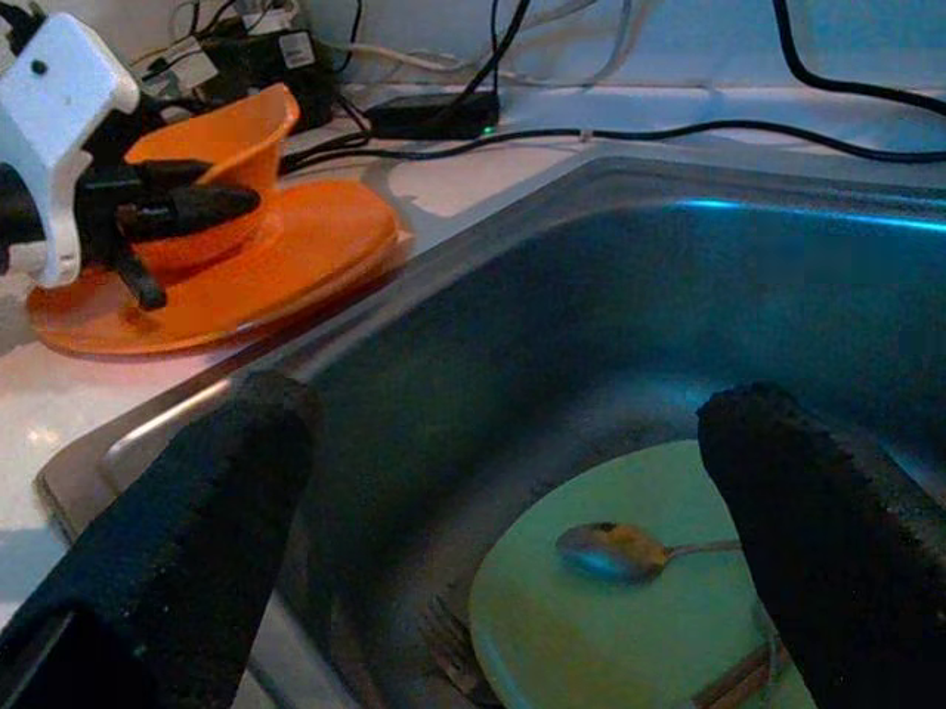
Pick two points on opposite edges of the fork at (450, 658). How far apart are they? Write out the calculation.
Actual size ≈ 2.0 cm
Edge pixels: (438, 664), (471, 649)
Size in pixels = √((471 − 438)² + (664 − 649)²) = 36 px
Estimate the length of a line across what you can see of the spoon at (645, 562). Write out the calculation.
Actual size ≈ 2.7 cm
Edge pixels: (643, 580), (650, 535)
Size in pixels = √((650 − 643)² + (580 − 535)²) = 46 px
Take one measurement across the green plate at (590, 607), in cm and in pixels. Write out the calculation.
Actual size ≈ 14.4 cm
Edge pixels: (478, 658), (710, 553)
Size in pixels = √((710 − 478)² + (658 − 553)²) = 255 px
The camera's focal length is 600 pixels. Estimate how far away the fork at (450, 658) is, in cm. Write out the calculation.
Distance from the camera = focal length × actual size ÷ size in pixels = 600 × 2.0 ÷ 36 = 33.3 cm
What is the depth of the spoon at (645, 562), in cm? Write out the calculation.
Distance from the camera = focal length × actual size ÷ size in pixels = 600 × 2.7 ÷ 46 = 35.2 cm
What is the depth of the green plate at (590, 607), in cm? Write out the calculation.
Distance from the camera = focal length × actual size ÷ size in pixels = 600 × 14.4 ÷ 255 = 33.9 cm
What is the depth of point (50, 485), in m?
0.238
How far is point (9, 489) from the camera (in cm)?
24.4
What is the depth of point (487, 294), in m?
0.370
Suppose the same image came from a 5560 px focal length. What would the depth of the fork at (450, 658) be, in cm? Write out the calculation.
Distance from the camera = focal length × actual size ÷ size in pixels = 5560 × 2.0 ÷ 36 = 308.9 cm
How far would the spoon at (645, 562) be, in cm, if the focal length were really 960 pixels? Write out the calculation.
Distance from the camera = focal length × actual size ÷ size in pixels = 960 × 2.7 ÷ 46 = 56.3 cm
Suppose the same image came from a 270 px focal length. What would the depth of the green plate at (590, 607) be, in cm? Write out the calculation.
Distance from the camera = focal length × actual size ÷ size in pixels = 270 × 14.4 ÷ 255 = 15.2 cm
